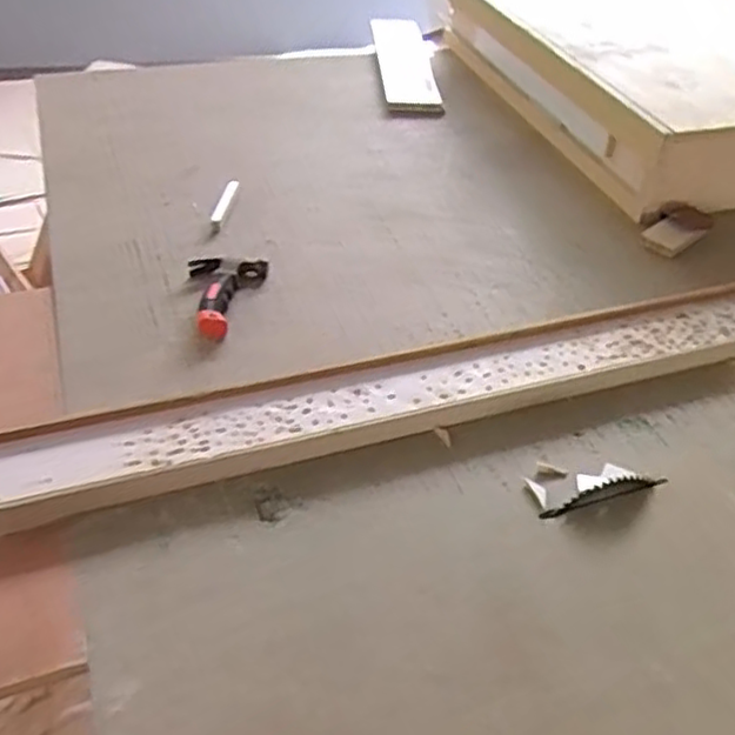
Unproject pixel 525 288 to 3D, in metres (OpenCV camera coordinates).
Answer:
(0.221, -0.111, 1.102)

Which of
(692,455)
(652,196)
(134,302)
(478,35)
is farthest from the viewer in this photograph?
(478,35)

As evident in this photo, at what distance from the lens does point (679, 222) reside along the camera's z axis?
120.3cm

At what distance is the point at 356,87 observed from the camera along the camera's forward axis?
151.0 centimetres

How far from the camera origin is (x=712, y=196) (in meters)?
1.23

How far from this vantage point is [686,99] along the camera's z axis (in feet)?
3.99

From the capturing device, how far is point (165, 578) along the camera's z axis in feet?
2.50

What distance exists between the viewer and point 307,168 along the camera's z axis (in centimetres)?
127.7

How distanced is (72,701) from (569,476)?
1.06 meters

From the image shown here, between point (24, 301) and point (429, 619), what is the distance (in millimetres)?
692

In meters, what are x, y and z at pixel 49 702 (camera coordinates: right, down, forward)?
(-0.549, 0.581, 1.460)

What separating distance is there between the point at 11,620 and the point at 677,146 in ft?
3.37

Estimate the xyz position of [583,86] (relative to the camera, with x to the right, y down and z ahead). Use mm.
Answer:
(359, -467, 1285)

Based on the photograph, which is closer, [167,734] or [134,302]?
[167,734]

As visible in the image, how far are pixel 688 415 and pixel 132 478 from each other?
2.059 feet

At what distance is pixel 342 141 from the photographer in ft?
4.43

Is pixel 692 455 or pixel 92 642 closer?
pixel 92 642

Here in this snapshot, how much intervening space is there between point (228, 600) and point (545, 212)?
30.20 inches

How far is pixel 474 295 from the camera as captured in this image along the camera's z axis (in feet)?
3.61

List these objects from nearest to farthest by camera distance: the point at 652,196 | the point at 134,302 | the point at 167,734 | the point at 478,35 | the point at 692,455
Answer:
the point at 167,734 < the point at 692,455 < the point at 134,302 < the point at 652,196 < the point at 478,35

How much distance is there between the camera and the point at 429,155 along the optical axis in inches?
53.40

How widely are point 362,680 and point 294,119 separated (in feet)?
3.28

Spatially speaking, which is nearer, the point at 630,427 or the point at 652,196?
the point at 630,427
